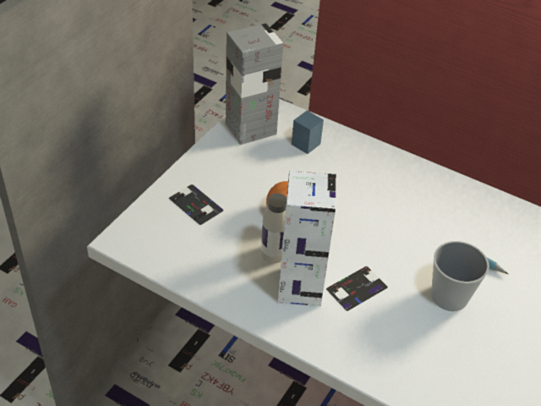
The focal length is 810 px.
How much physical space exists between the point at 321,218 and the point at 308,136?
0.383 m

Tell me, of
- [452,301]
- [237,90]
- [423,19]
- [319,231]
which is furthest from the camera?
[423,19]

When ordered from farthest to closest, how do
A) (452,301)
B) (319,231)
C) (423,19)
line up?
(423,19) > (452,301) > (319,231)

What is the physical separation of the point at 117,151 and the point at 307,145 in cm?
37.5

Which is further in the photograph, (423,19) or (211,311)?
(423,19)

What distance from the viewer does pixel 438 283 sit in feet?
4.011

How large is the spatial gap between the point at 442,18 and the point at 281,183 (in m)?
0.554

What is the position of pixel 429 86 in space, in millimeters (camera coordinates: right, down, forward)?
(345, -252, 1756)

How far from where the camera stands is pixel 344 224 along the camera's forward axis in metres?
1.374

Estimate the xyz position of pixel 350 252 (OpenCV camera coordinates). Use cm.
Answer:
(13.1, 8.1, 133.0)

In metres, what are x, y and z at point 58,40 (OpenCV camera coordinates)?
(-0.335, -0.258, 1.285)

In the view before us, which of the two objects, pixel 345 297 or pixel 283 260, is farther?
pixel 345 297

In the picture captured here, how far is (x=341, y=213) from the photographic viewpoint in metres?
1.392

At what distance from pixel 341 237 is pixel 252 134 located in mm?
278

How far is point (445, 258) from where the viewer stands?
4.128 ft

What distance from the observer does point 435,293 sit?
124.7cm

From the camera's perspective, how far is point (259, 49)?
1.368 metres

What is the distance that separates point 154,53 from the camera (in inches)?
60.82

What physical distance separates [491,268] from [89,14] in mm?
774

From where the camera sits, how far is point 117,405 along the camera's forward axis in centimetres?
187.5

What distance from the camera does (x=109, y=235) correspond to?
1331 mm

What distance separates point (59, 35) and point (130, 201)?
0.493 metres

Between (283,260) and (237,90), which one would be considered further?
(237,90)
